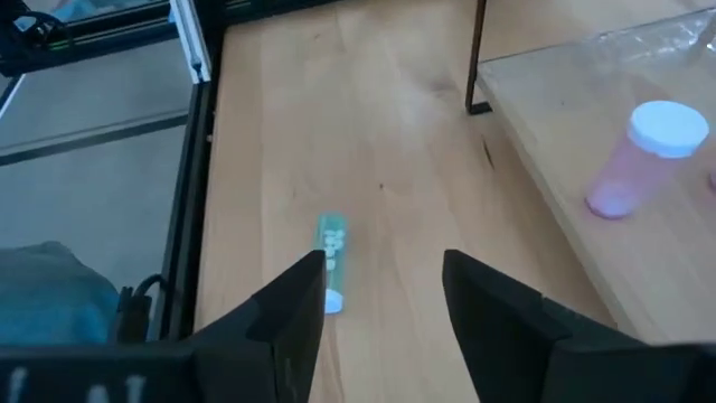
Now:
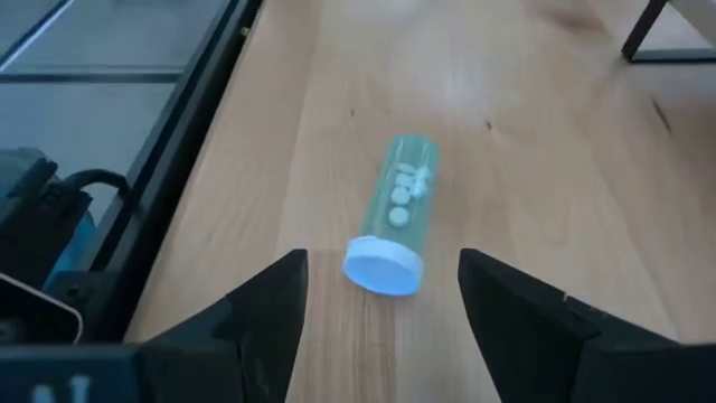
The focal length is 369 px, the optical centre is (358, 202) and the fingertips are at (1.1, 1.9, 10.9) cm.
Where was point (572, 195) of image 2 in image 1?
[433, 227]
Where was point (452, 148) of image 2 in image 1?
[359, 209]
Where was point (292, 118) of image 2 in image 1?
[257, 204]
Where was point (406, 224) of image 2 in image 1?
[334, 269]
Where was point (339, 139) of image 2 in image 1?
[290, 215]
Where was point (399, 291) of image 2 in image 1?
[333, 310]
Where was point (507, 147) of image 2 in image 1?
[394, 199]
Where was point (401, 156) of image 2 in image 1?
[325, 226]
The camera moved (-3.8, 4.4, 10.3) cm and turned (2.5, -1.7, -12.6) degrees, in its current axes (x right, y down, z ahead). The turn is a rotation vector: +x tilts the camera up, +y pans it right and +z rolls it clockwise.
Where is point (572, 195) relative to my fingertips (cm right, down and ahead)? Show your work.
Same point in image 1: (433, 227)
Lens distortion: small
With the camera's turn undone = (433, 227) rotated by (-2.5, 1.7, 12.6) degrees = (436, 260)
Shift in x = 436 − 572 = -136 px
Pixels from centre = 436 − 358 = 78 px
Depth = (focal length × move right − pixels from centre × move ahead) ÷ shift = (369 × (-3.8) − 78 × 10.3) ÷ (-136) = (-1402.2 − 803.4) ÷ (-136) = -2205.6 ÷ (-136) = 16.2 cm
Right of the camera = (x − centre x) × depth ÷ focal length = (572 − 358) × 16.2 ÷ 369 = 9.4 cm
Down from the camera = (y − centre y) × depth ÷ focal length = (195 − 202) × 16.2 ÷ 369 = -0.3 cm
From the fingertips = (right, down, depth) − fingertips = (9.4, -0.3, 16.2) − (1.1, 1.9, 10.9) = (8.3, -2.2, 5.3) cm
Is that point where the fingertips would close? no
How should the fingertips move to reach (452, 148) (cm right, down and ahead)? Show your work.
Same point in image 1: (359, 209)
Lens distortion: small
With the camera's turn undone = (359, 209) rotated by (-2.5, 1.7, 12.6) degrees = (367, 226)
Shift in x = 367 − 452 = -85 px
Pixels from centre = 367 − 358 = 9 px
Depth = (focal length × move right − pixels from centre × move ahead) ÷ shift = (369 × (-3.8) − 9 × 10.3) ÷ (-85) = (-1402.2 − 92.7) ÷ (-85) = -1494.9 ÷ (-85) = 17.6 cm
Right of the camera = (x − centre x) × depth ÷ focal length = (452 − 358) × 17.6 ÷ 369 = 4.5 cm
Down from the camera = (y − centre y) × depth ÷ focal length = (148 − 202) × 17.6 ÷ 369 = -2.6 cm
From the fingertips = (right, down, depth) − fingertips = (4.5, -2.6, 17.6) − (1.1, 1.9, 10.9) = (3.4, -4.5, 6.7) cm
Is that point where the fingertips would close? no
